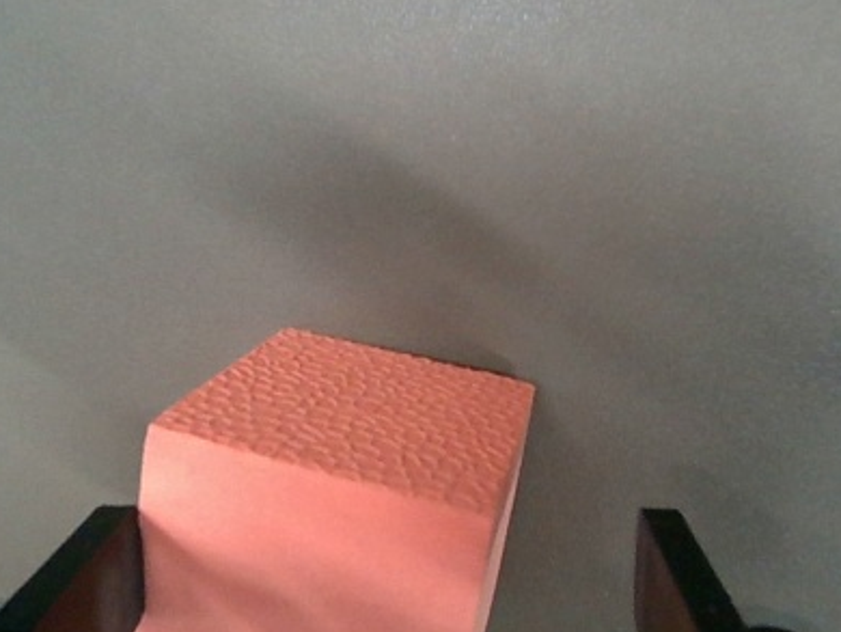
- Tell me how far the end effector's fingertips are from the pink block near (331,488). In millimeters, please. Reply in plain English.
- The gap between the jaw tips and the pink block near (331,488) is about 34 mm.
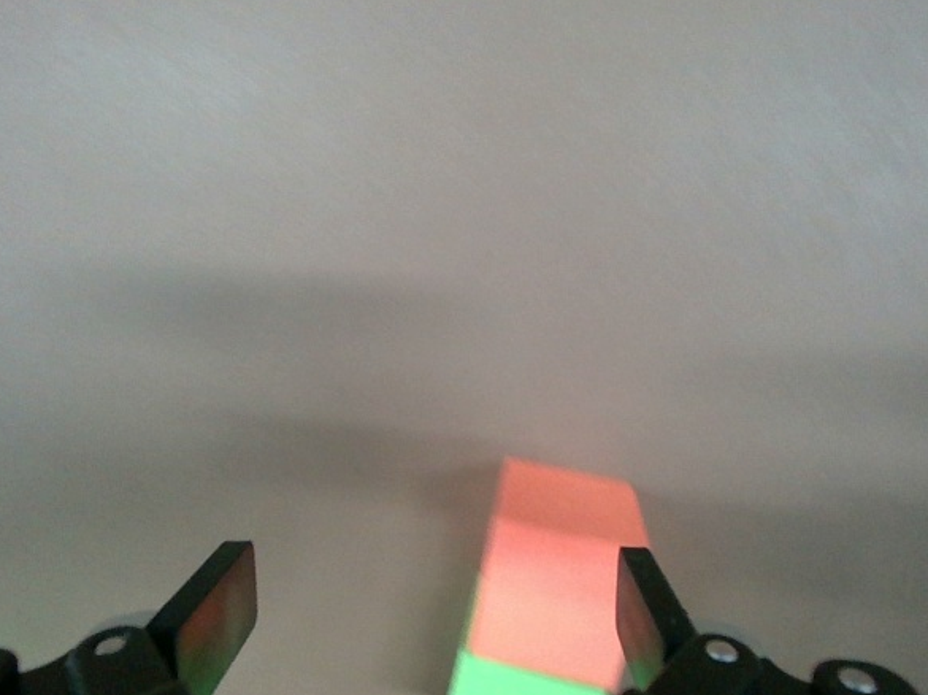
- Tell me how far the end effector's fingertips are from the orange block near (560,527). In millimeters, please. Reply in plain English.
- The gap between the jaw tips and the orange block near (560,527) is about 77 mm.
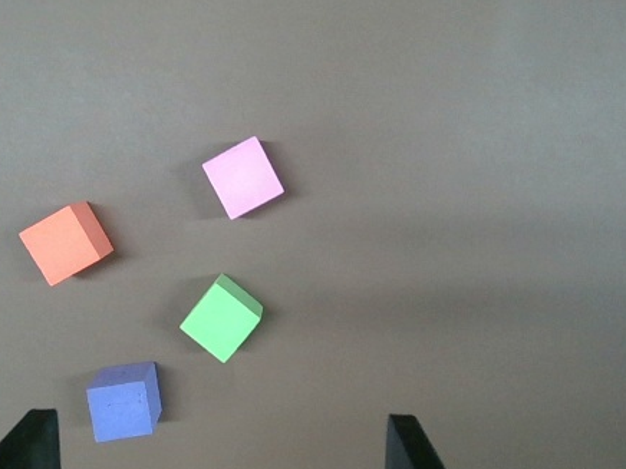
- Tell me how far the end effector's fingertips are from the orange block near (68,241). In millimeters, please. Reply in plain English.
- The gap between the jaw tips and the orange block near (68,241) is about 436 mm.
